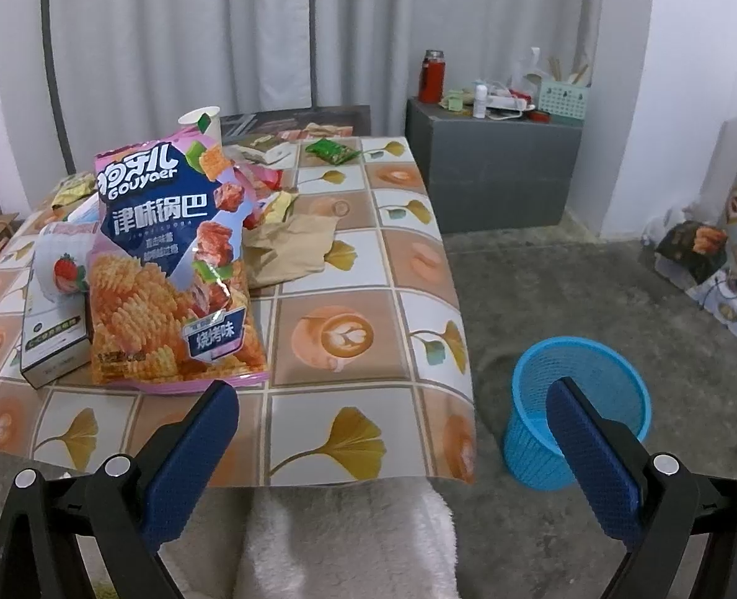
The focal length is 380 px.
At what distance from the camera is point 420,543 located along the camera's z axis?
261mm

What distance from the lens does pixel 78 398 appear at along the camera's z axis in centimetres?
22.8

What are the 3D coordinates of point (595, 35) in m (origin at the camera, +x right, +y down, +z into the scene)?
(0.809, -0.955, 0.940)

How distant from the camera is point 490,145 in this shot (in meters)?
1.042

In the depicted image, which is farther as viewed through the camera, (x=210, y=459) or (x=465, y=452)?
(x=465, y=452)

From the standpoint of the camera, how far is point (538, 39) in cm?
108.3

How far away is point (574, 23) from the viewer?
40.40 inches

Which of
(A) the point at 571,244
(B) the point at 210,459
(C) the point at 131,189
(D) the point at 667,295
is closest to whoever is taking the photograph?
(B) the point at 210,459

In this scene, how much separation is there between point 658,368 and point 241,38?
1573mm

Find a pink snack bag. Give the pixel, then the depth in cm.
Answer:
(173, 258), 24.3 cm

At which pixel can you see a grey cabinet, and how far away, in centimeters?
[496, 171], 110.0 centimeters

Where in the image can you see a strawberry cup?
[62, 264]

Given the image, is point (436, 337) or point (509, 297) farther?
point (509, 297)

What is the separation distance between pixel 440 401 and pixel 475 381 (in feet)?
1.910

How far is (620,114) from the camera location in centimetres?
95.5

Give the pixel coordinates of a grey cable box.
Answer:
(56, 332)

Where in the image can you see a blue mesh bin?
[529,439]

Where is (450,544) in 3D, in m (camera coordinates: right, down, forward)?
(0.075, 0.239, 0.306)

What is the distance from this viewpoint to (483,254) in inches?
44.99

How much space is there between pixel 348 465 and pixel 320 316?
126 mm

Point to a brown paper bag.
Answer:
(291,245)

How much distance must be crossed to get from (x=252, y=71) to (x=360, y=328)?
3.734 ft

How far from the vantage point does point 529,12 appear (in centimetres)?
98.9
